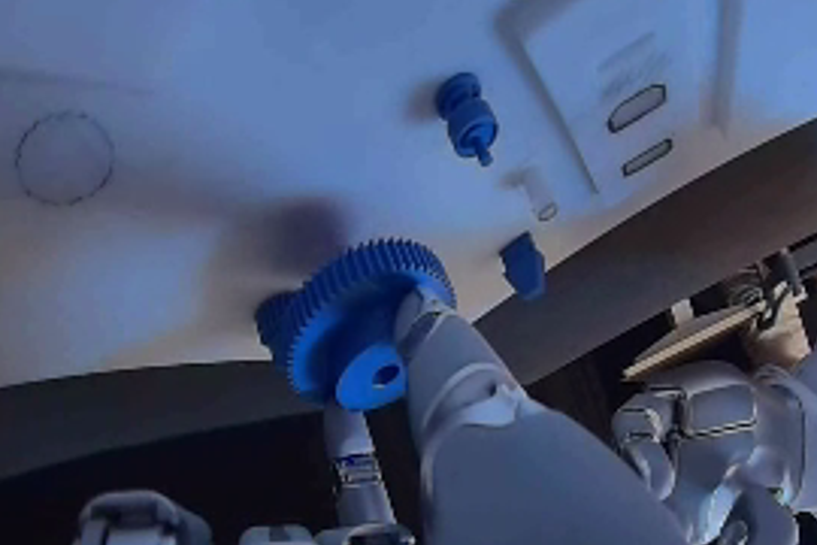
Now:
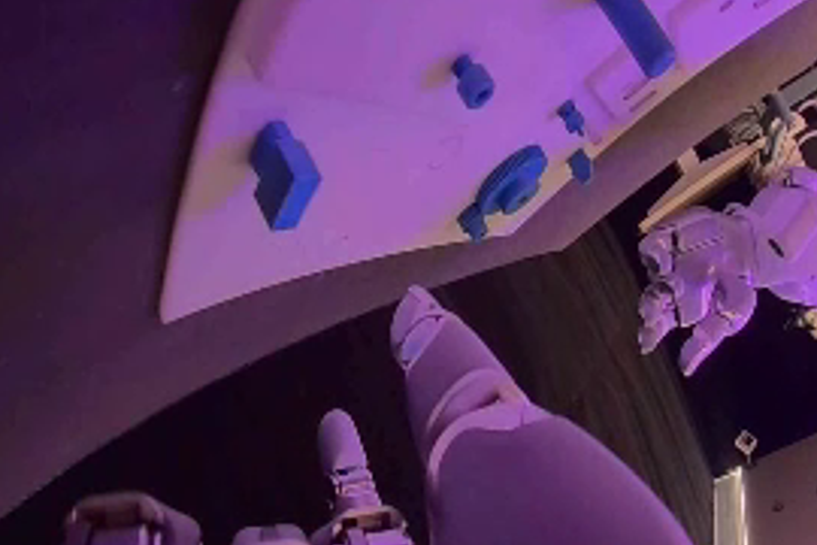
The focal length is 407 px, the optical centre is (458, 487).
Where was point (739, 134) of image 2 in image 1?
[738, 295]
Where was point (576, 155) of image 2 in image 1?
[517, 244]
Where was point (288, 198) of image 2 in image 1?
moved
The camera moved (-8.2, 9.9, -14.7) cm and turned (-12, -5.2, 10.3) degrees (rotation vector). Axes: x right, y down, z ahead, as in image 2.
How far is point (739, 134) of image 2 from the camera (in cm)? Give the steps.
Match in image 1: (738, 295)
Lens distortion: too large to triangulate
Estimated depth ≈ 120.0 cm
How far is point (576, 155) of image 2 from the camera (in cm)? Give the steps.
Match in image 1: (517, 244)
Lens distortion: too large to triangulate
Estimated depth ≈ 31.1 cm
